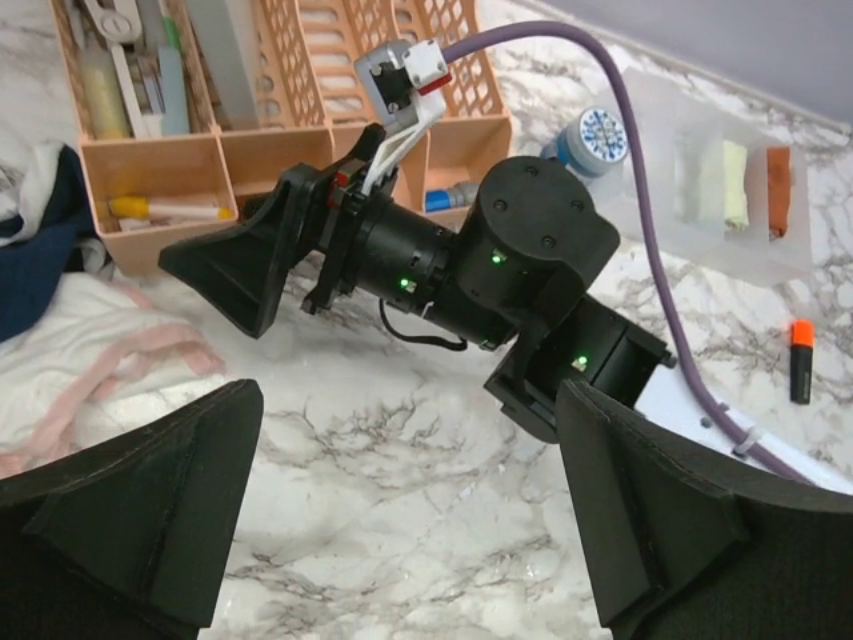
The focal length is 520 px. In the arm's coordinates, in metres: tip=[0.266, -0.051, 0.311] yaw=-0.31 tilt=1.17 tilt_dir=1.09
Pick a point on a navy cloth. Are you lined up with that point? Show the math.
Navy cloth: pixel (33, 266)
Going straight down, the gripper lands at: (280, 440)
Error right in the image ≈ -0.177 m
Error up in the image ≈ 0.111 m
Image right, in the arm's axes = (cos(yaw), sin(yaw)) = (cos(-0.31), sin(-0.31)) = (0.952, -0.305)
Image up, in the arm's axes = (-sin(yaw), cos(yaw)) = (0.305, 0.952)
Move = error right × image right + error up × image up = -0.177 × (0.952, -0.305) + 0.111 × (0.305, 0.952) = (-0.135, 0.160) m
Goal = tip + move = (0.266, -0.051) + (-0.135, 0.160) = (0.131, 0.109) m
Length of the move = √((-0.135)² + 0.160²) = 0.209 m
Lined up (within 0.02 m)? 0.209 ≥ 0.02, so no
